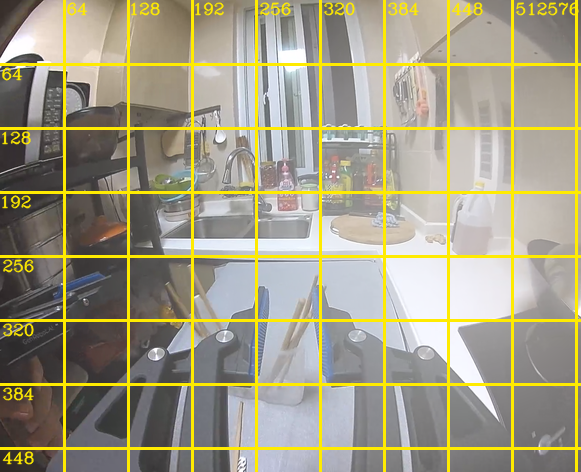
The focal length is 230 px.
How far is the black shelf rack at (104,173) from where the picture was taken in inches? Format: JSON {"result_in": 19.7}
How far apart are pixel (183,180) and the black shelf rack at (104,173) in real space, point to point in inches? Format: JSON {"result_in": 24.1}
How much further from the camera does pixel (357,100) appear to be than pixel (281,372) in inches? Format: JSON {"result_in": 32.8}
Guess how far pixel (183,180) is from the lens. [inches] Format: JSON {"result_in": 43.4}
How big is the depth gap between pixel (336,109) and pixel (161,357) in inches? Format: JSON {"result_in": 43.4}
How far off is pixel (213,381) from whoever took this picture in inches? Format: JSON {"result_in": 2.2}
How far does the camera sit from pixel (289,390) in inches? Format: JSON {"result_in": 11.7}
